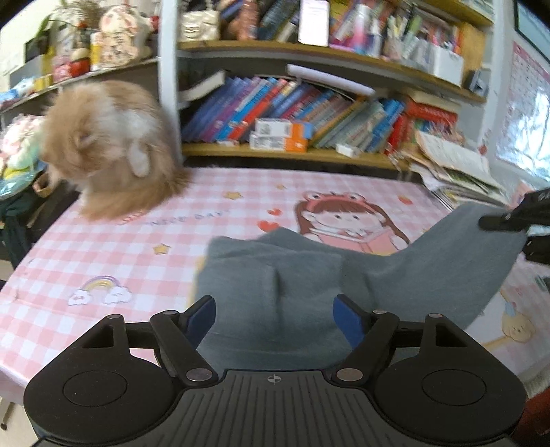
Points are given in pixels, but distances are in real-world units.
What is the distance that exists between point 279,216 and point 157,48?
54.3cm

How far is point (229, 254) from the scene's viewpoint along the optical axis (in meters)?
0.279

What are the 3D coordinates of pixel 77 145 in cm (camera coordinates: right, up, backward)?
(-34.6, 15.7, -32.8)

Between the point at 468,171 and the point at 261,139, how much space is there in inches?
21.37

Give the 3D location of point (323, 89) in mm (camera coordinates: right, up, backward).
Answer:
(129, 393, -600)

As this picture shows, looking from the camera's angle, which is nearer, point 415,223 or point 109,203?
point 109,203

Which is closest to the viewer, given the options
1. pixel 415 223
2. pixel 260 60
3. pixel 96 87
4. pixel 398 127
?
pixel 96 87

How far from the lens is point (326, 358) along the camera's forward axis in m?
0.193

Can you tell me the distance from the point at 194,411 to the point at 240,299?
17.8cm

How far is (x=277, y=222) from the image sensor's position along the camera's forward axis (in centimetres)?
43.8

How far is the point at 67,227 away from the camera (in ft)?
1.236

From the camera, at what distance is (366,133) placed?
2.216ft

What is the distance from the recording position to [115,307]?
10.22 inches

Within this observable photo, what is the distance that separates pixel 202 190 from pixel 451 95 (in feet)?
2.630

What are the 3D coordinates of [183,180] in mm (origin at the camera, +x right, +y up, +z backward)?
(-206, 124, -538)

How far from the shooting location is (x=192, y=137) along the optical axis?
2.169ft

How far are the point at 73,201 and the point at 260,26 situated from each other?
0.612 metres

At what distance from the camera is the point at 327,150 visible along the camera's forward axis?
0.686 m

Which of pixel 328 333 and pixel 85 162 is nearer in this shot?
pixel 328 333

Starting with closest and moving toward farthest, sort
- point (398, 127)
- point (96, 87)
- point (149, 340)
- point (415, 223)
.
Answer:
1. point (149, 340)
2. point (96, 87)
3. point (415, 223)
4. point (398, 127)

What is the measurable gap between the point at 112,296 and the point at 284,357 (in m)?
0.233

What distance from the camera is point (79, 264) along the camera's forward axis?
0.307 metres
